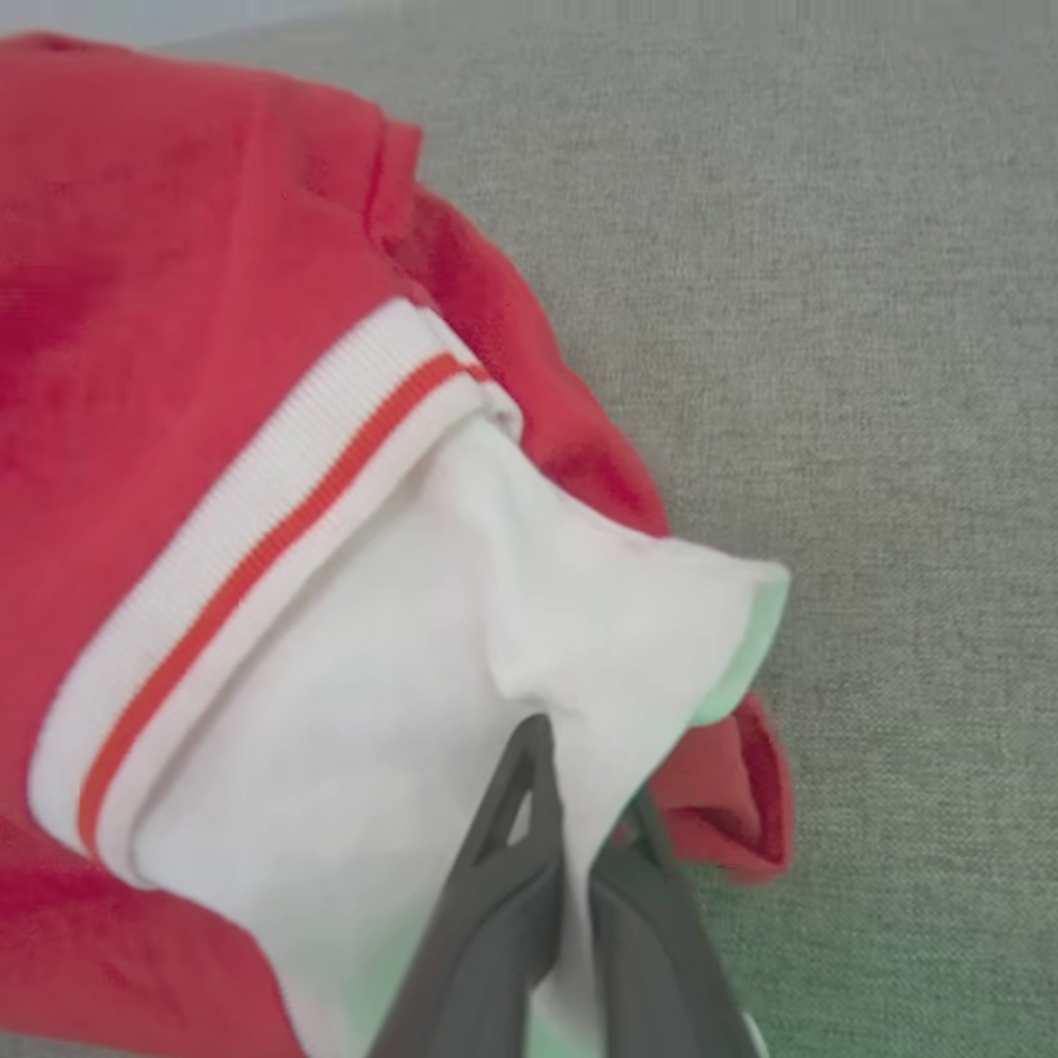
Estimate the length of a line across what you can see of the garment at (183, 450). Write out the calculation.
Physical size: about 13.7 cm
Edge pixels: (80, 1038), (251, 71)
Size in the image = sqrt((251 - 80)^2 + (1038 - 71)^2) = 982 px
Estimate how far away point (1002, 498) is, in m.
0.15
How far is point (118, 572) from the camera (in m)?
0.10
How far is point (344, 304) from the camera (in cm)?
9.8
